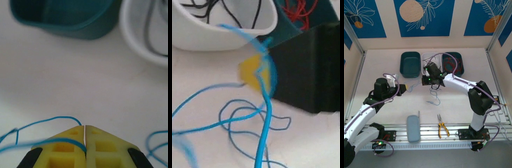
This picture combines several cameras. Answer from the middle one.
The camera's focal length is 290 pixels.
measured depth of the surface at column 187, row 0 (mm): 382
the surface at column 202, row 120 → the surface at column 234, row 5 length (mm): 195
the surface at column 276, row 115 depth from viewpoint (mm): 399
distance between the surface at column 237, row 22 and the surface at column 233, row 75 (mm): 92
